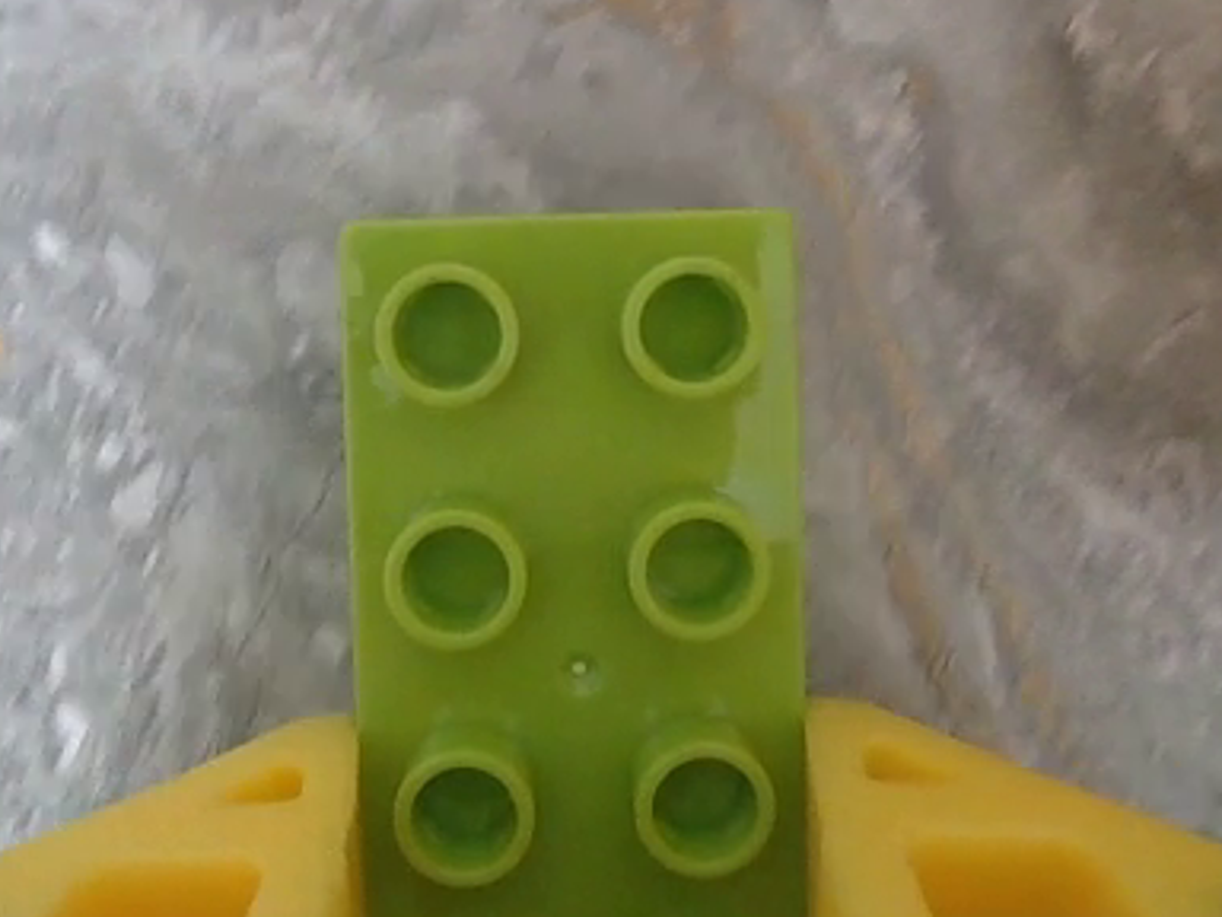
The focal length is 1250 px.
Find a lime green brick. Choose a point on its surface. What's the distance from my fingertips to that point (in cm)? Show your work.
Where the fingertips would meet: at (581, 781), depth ≈ 9.3 cm
Lime green brick: at (568, 386), depth ≈ 8.2 cm
Ahead = object depth − fingertip depth = 8.2 − 9.3 = -1.1 cm
Right of the fingertips ≈ -0.1 cm
Down from the fingertips ≈ -3.0 cm
Distance = √(ahead² + right² + down²) = √((-1.1)² + (-0.1)² + (-3.0)²) = 3.2 cm
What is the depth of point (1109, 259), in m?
0.095
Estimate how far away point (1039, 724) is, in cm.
9.7
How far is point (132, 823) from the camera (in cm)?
7.5
